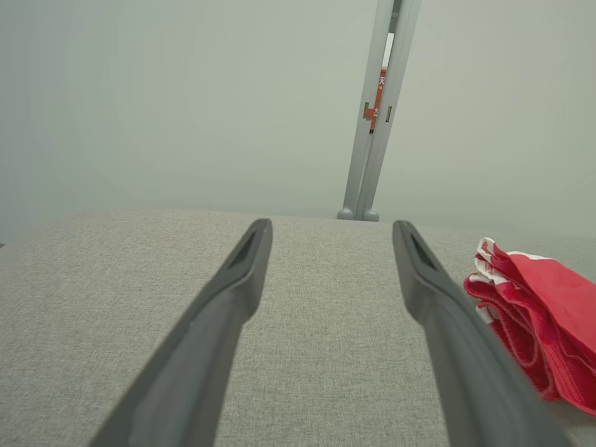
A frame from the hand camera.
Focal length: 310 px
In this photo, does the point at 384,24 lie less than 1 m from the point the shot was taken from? Yes
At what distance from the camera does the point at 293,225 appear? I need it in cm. Roughly 43.8 cm
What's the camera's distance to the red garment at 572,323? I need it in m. Roughly 0.204 m
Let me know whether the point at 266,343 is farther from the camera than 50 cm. No
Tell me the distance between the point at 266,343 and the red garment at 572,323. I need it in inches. Roughly 9.2 in
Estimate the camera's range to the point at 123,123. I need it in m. Roughly 0.670 m
